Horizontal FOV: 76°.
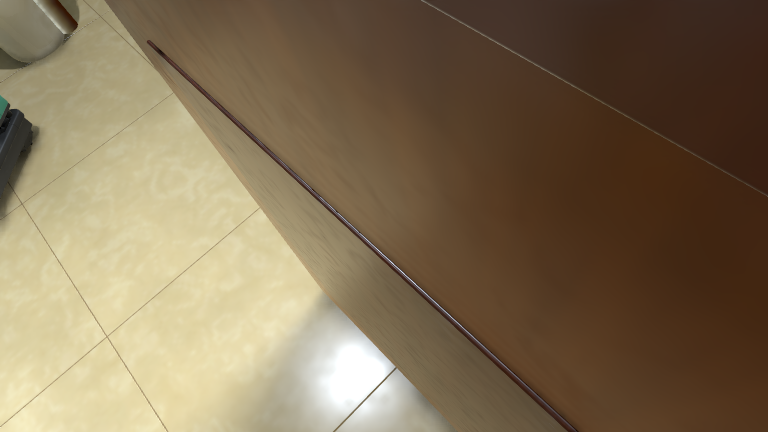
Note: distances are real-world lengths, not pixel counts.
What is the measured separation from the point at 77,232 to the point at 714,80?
1.714 metres

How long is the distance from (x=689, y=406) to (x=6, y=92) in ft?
7.560

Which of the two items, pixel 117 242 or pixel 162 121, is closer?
pixel 117 242

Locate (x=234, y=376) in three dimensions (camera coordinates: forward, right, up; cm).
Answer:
(120.7, -36.6, -39.2)

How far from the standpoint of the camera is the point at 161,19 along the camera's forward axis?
0.335 m

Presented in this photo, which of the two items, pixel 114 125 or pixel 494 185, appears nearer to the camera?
pixel 494 185

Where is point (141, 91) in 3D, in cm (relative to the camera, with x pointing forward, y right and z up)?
(172.6, -84.8, 43.5)

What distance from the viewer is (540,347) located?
20.4 centimetres

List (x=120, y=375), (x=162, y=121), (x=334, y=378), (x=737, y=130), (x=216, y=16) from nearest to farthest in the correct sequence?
1. (x=737, y=130)
2. (x=216, y=16)
3. (x=334, y=378)
4. (x=120, y=375)
5. (x=162, y=121)

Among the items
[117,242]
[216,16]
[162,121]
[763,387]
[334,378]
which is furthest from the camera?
[162,121]

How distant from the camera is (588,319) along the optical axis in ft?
0.486

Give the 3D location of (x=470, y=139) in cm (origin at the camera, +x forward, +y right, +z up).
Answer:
(12.6, 2.2, 2.0)

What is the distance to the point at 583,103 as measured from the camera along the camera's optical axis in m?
0.086

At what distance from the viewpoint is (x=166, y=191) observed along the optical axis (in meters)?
1.504

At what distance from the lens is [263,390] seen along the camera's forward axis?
3.875ft

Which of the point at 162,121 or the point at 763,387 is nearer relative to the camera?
the point at 763,387

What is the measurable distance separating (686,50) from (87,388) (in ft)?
4.900

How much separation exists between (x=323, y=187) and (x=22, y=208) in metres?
1.656

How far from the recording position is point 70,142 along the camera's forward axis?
65.33 inches

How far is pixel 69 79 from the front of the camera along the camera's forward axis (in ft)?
5.940

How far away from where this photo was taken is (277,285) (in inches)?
51.36

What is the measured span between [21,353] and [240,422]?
66.4 centimetres

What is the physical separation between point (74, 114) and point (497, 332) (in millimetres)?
1910
